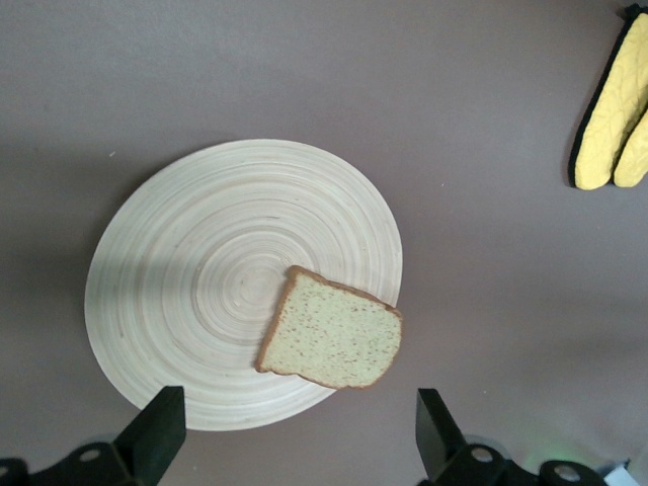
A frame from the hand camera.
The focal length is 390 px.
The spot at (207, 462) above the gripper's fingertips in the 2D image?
no
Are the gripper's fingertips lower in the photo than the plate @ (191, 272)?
yes
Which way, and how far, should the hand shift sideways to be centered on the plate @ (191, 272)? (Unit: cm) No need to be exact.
left by 11
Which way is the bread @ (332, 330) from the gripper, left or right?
right
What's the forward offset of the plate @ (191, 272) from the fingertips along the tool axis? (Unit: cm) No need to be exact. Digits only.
20
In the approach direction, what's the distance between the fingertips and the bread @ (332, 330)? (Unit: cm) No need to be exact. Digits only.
24
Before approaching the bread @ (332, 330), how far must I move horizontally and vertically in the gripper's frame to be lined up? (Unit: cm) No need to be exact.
right by 2 / down by 5
